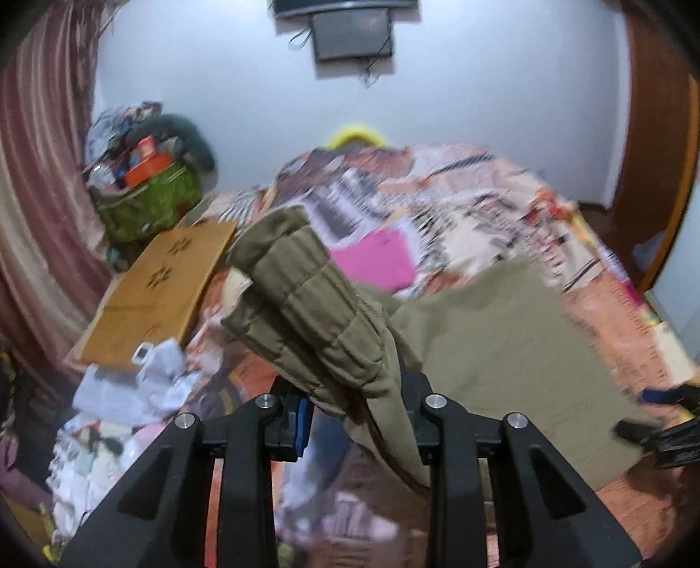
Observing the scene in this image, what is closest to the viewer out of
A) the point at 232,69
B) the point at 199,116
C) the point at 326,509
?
the point at 326,509

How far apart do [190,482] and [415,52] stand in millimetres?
1628

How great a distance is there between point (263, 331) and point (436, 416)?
58mm

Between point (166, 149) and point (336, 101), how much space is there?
0.959m

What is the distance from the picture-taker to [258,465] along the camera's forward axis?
5.4cm

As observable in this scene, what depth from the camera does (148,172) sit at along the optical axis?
973 millimetres

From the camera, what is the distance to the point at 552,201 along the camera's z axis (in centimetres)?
47.5

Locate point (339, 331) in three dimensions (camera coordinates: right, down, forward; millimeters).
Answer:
(-3, 14, 81)

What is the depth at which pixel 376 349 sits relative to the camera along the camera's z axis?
0.282 ft

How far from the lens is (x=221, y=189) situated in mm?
1505

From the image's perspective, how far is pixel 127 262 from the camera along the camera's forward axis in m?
1.220

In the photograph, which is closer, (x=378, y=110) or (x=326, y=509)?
(x=326, y=509)

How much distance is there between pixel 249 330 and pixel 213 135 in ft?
5.487

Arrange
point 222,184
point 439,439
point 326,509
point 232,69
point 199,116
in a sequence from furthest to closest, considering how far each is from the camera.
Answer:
1. point 222,184
2. point 199,116
3. point 232,69
4. point 326,509
5. point 439,439

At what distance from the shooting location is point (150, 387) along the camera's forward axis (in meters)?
0.328

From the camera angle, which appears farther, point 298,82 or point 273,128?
point 273,128

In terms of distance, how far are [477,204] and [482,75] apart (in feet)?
3.850

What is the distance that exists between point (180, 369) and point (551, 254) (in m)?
0.697

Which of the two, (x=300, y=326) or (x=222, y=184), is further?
(x=222, y=184)

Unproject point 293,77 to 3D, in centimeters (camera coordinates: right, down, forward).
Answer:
(-29.7, -108.6, 110.4)

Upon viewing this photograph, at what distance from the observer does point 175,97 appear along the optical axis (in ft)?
3.520

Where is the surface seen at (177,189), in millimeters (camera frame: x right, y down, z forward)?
(-943, -514, 1209)

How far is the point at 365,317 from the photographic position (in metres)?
0.088
